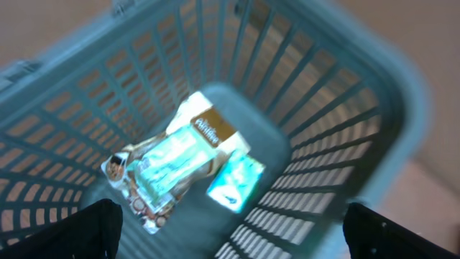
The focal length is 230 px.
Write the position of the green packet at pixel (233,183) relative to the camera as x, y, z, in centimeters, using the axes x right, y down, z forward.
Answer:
(0.4, 7.4, 32.1)
